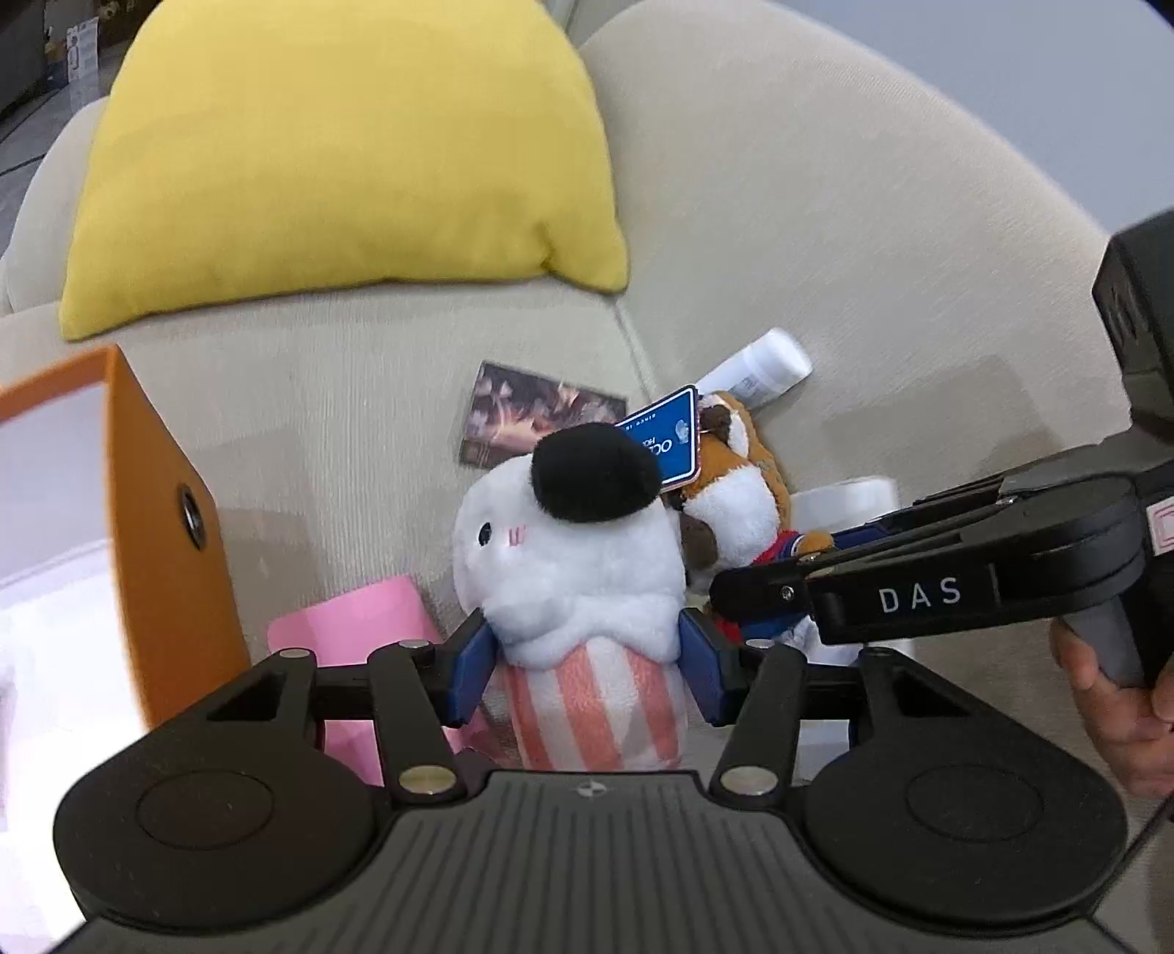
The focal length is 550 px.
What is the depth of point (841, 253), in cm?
27.6
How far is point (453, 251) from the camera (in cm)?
33.0
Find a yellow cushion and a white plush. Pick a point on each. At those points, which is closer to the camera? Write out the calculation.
Yellow cushion: pixel (275, 147), depth ≈ 24.5 cm
White plush: pixel (552, 584), depth ≈ 13.5 cm
Compare the depths: 13.5 < 24.5
Closer: white plush
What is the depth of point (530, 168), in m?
0.329
